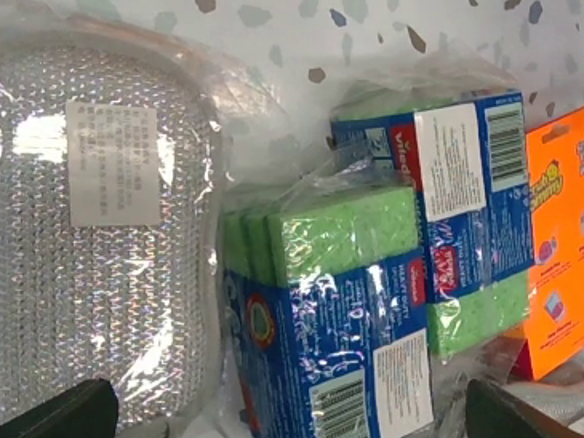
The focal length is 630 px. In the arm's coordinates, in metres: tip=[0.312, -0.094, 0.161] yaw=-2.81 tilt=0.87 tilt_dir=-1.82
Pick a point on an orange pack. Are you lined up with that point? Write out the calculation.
Orange pack: at (576, 301)
Where the gripper would land if it went straight down: (156, 320)
Gap right in the picture ≈ 0.281 m
Gap up in the picture ≈ -0.022 m, after correcting for the viewing angle (in raw pixels, the point is above the landing spot)
Picture right, in the arm's axes = (cos(yaw), sin(yaw)) = (cos(-2.81), sin(-2.81)) = (-0.946, -0.326)
Picture up, in the arm's axes = (-sin(yaw), cos(yaw)) = (0.326, -0.946)
Move = gap right · picture right + gap up · picture up = 0.281 · (-0.946, -0.326) + (-0.022) · (0.326, -0.946) = (-0.273, -0.071) m
Target = tip + move = (0.312, -0.094) + (-0.273, -0.071) = (0.039, -0.165) m
Length of the move = √((-0.273)² + (-0.071)²) = 0.282 m
Lined up (within 0.02 m)? 0.282 ≥ 0.02, so no
